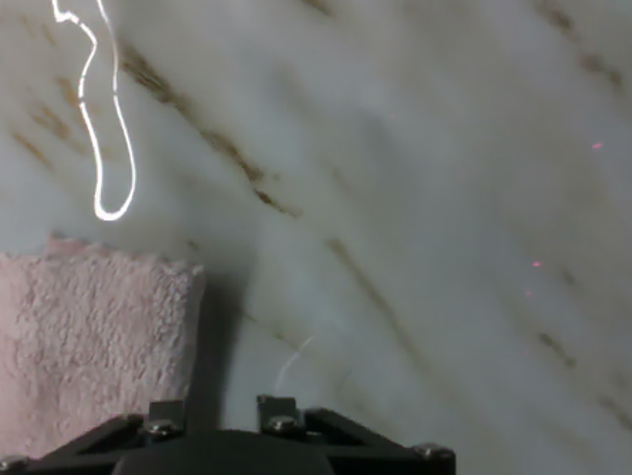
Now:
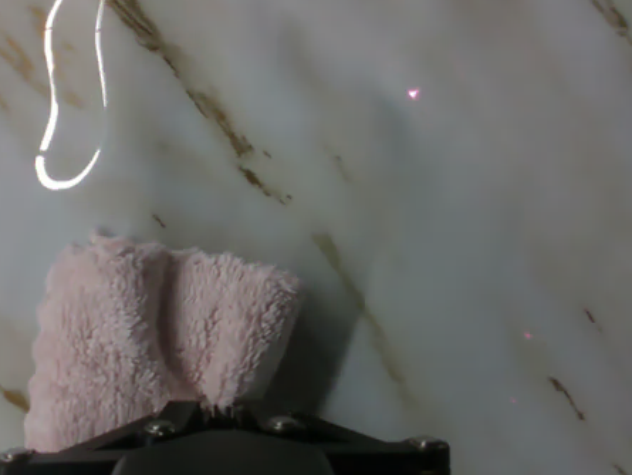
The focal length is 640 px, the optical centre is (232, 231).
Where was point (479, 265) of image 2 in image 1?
[469, 248]
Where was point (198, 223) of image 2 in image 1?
[225, 244]
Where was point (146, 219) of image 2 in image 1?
[179, 243]
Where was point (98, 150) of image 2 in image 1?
[132, 188]
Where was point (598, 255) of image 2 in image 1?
[570, 226]
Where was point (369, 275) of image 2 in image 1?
[377, 268]
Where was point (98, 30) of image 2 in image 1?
[116, 92]
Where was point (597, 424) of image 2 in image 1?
[584, 369]
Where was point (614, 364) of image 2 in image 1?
[594, 317]
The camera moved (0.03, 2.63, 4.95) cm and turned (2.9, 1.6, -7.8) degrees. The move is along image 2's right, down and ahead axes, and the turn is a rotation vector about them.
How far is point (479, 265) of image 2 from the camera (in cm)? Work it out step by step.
In image 1: (469, 248)
Lens distortion: small
With the camera's turn undone = (469, 248) rotated by (-2.9, -1.6, 7.8) degrees = (443, 311)
Disparity in y = 311 - 265 = 46 px
Pixels from centre = 311 - 231 = 80 px
Depth = (focal length * move down - pixels from centre * move ahead) / disparity = (640 * 2.63 - 80 * 4.95) / 46 = (1683.2 - 396) / 46 = 1287.2 / 46 = 28.0 cm
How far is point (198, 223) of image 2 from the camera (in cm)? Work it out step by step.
In image 1: (225, 244)
Lens distortion: small
With the camera's turn undone = (225, 244) rotated by (-2.9, -1.6, 7.8) degrees = (203, 274)
Disparity in y = 274 - 223 = 51 px
Pixels from centre = 274 - 231 = 43 px
Depth = (focal length * move down - pixels from centre * move ahead) / disparity = (640 * 2.63 - 43 * 4.95) / 51 = (1683.2 - 212.85) / 51 = 1470.35 / 51 = 28.8 cm
